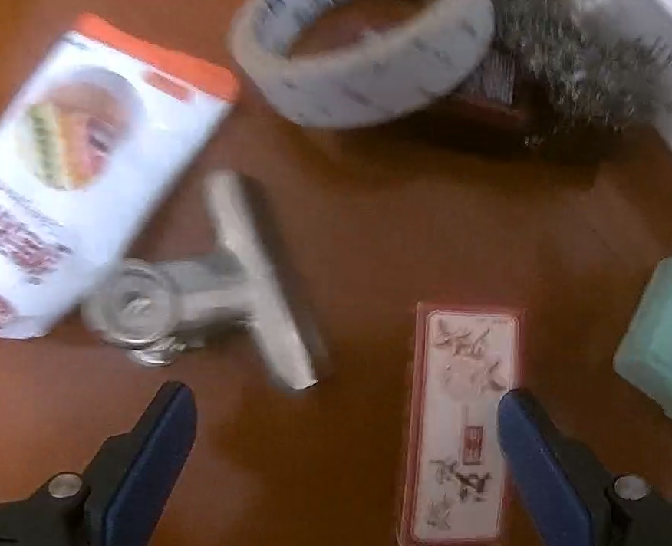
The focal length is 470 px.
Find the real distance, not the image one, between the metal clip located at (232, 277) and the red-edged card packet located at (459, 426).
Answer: About 0.083 m.
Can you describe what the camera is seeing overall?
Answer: Several small items are spread over a brown surface, including a white packet with an orange end, a silver clip, a roll of tape and a slim red-bordered box. A pale green object sits at the right edge and something grey and bristly is at the top right. Two dark gripper fingers reach in from the bottom corners.
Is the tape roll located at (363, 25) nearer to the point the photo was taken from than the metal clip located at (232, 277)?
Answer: No.
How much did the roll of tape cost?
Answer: The photo can't show that.
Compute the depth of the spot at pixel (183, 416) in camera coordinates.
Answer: About 0.104 m.
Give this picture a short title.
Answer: Odds and ends on a brown tabletop
